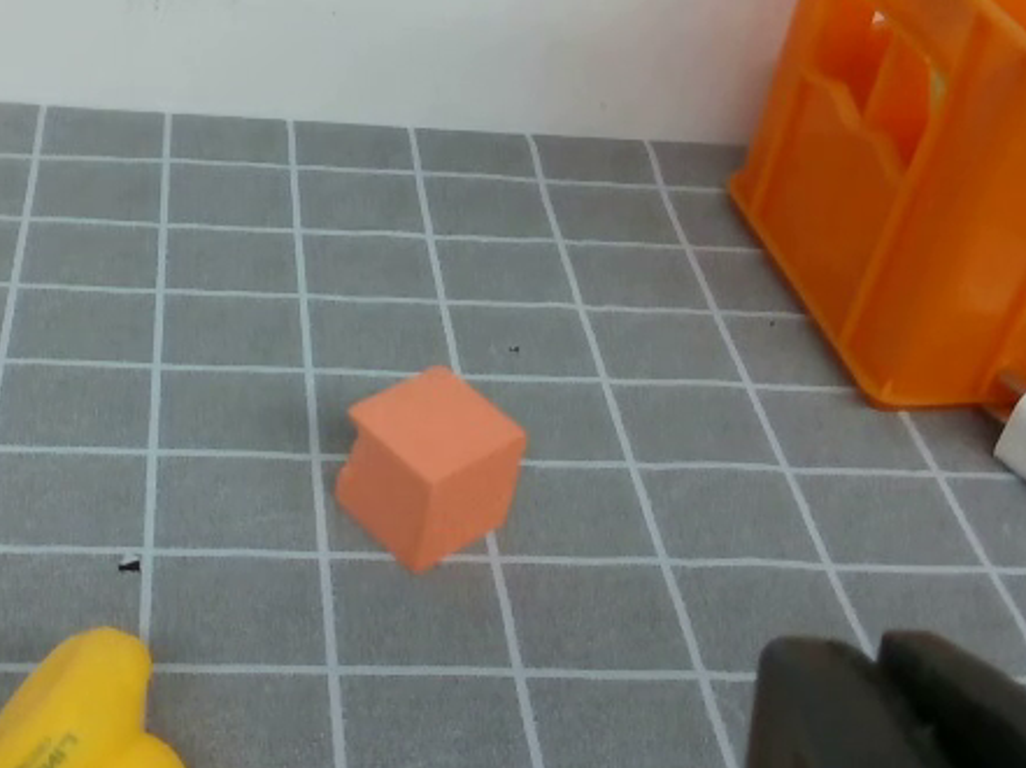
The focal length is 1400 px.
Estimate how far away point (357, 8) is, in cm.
55.1
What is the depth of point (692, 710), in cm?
36.9
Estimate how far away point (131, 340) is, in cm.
46.5
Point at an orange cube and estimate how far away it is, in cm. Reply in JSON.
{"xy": [426, 480], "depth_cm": 37.2}
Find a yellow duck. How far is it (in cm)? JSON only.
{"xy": [70, 755], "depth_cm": 30.2}
